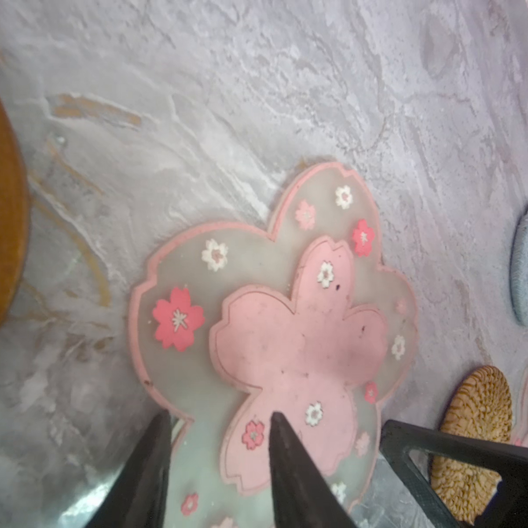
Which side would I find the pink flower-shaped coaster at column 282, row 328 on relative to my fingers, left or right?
right
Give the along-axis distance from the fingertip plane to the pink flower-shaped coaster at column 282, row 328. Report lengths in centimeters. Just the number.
3.1
